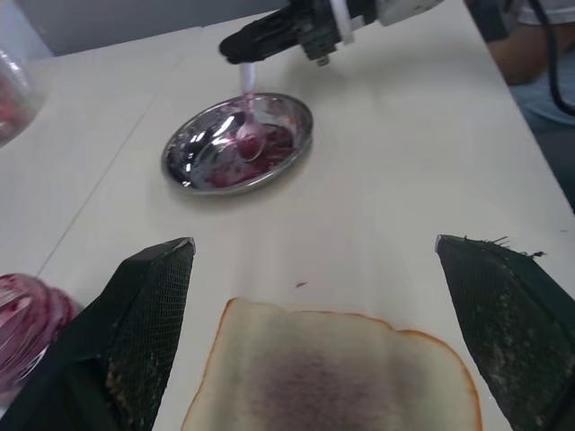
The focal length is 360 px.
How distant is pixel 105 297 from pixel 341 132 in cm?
29.3

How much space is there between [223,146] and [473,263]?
0.970ft

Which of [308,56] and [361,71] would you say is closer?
[308,56]

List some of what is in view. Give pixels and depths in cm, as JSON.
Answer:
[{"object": "spoon", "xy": [247, 118], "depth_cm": 36.0}, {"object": "slice", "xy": [332, 378], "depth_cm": 18.5}]

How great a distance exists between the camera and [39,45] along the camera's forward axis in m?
0.779

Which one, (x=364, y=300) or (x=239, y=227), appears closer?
(x=364, y=300)

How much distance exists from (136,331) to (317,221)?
209 mm

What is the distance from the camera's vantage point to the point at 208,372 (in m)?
0.205

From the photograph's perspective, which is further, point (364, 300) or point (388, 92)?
point (388, 92)

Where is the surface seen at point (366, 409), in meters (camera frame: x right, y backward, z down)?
(0.038, -0.172, 0.094)

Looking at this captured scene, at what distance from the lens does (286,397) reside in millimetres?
185

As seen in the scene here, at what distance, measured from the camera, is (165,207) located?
320mm

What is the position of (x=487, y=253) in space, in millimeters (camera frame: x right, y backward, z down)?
(45, -79, 8)

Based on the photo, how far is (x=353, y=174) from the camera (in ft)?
0.955

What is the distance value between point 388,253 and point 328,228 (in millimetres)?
48

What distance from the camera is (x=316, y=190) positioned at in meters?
0.288

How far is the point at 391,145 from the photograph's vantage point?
0.303 metres

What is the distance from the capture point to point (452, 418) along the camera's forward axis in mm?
163
